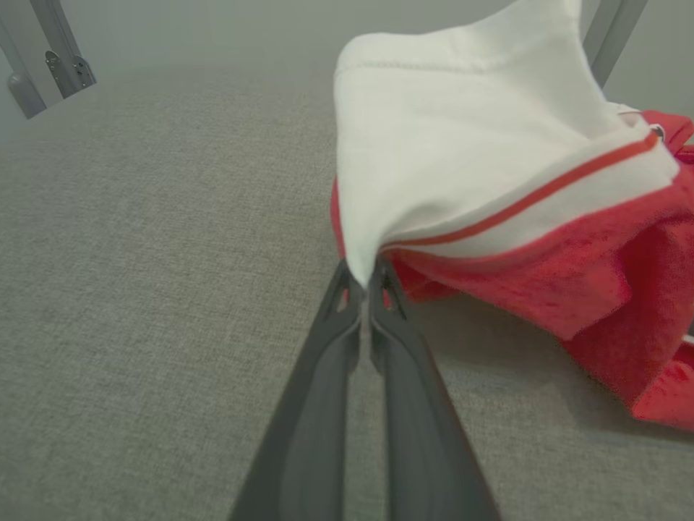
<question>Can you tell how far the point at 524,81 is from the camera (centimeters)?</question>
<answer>10.5 cm</answer>
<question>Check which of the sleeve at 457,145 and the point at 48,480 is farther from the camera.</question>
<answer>the point at 48,480</answer>
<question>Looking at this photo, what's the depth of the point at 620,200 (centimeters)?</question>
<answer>9.1 cm</answer>
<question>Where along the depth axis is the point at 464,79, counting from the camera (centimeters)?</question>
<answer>11.2 cm</answer>
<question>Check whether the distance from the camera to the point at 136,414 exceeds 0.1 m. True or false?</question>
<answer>true</answer>
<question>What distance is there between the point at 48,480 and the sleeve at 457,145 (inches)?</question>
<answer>7.0 in</answer>
